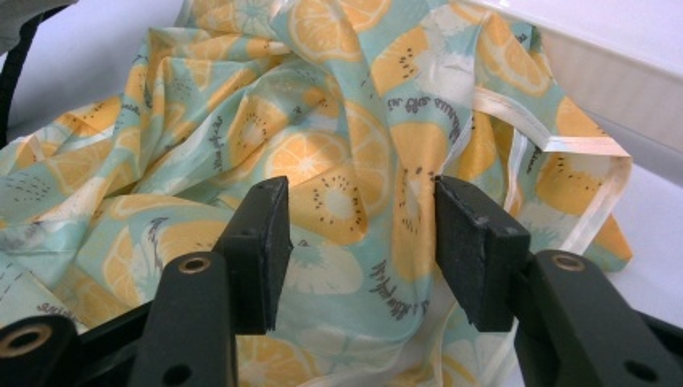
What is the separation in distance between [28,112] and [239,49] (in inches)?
9.43

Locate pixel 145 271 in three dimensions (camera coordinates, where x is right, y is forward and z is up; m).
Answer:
(-0.055, 0.098, -0.022)

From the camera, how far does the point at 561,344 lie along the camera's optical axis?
54mm

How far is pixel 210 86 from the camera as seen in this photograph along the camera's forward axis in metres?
0.224

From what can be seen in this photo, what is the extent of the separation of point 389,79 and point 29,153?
0.695 feet

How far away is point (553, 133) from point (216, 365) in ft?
0.419

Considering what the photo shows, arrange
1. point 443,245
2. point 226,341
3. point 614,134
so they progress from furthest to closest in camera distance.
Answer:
point 614,134 > point 443,245 > point 226,341

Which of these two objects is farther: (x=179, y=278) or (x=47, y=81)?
(x=47, y=81)

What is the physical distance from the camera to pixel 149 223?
0.125 metres

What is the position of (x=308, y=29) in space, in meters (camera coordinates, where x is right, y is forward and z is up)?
(-0.015, 0.158, 0.074)

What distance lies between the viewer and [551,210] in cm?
12.8

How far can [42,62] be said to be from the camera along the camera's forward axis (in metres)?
0.359

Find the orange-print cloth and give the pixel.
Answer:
[339, 162]

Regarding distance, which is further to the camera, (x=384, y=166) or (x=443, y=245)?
(x=384, y=166)

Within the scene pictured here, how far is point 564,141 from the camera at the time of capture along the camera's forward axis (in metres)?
0.121

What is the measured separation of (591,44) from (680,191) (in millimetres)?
69

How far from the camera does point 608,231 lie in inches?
4.85

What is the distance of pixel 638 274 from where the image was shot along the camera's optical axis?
130 millimetres
